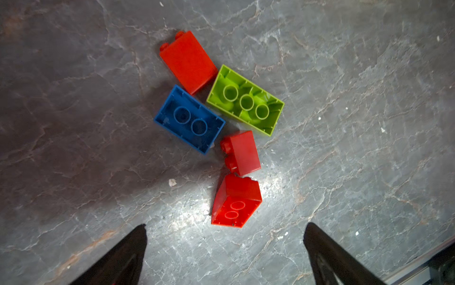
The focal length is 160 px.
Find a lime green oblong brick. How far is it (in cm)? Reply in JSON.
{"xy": [242, 100], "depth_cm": 14.5}
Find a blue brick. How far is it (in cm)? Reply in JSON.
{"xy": [184, 116], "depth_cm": 13.3}
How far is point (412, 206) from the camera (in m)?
0.221
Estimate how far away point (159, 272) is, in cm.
15.4
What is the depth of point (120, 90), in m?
0.136
